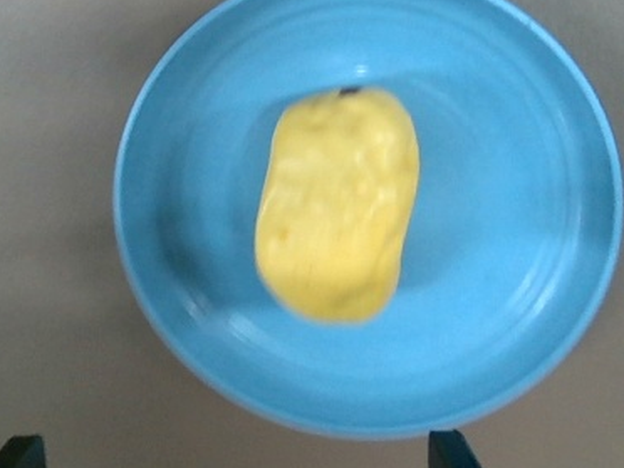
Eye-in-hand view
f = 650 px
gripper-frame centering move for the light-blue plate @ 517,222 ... 106 mm to the right; 43 mm up
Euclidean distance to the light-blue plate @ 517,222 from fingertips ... 152 mm
